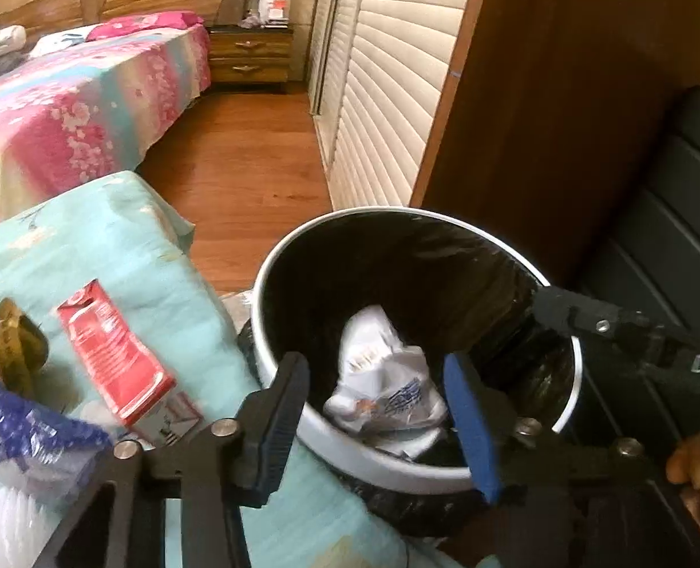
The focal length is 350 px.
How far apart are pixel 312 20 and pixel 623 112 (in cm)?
225.4

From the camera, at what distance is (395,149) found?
0.609 meters

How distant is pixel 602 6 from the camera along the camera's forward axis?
8.96 inches

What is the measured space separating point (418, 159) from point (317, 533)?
0.496 meters

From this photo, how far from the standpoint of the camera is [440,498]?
0.478 feet

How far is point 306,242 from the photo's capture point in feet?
0.769

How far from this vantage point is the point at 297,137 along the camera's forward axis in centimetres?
153.8

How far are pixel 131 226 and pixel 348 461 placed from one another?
0.805 feet

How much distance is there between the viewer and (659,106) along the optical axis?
0.318 m

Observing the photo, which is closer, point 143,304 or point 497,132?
point 143,304

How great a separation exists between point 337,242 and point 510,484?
0.212 m

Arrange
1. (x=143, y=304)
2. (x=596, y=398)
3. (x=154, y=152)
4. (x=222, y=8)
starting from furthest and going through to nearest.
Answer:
(x=222, y=8) > (x=154, y=152) > (x=596, y=398) > (x=143, y=304)

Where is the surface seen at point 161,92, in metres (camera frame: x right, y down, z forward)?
(-0.722, -0.699, 1.065)

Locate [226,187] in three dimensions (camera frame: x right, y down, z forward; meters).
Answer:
(-0.440, -0.333, 1.184)

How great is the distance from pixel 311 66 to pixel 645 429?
2.300m

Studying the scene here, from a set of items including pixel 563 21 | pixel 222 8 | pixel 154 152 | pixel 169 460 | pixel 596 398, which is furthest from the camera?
pixel 222 8

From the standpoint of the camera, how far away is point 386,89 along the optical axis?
642 mm

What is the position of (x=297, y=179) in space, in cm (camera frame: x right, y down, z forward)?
(-19.7, -38.3, 127.8)

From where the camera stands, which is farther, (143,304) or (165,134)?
(165,134)

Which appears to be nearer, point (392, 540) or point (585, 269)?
point (392, 540)

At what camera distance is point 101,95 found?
0.669 m

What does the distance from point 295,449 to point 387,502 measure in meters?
0.052

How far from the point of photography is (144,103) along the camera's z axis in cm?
93.1
